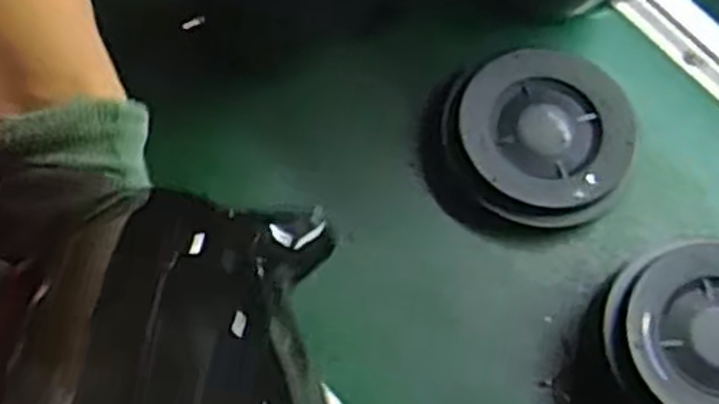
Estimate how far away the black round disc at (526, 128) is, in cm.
57.5
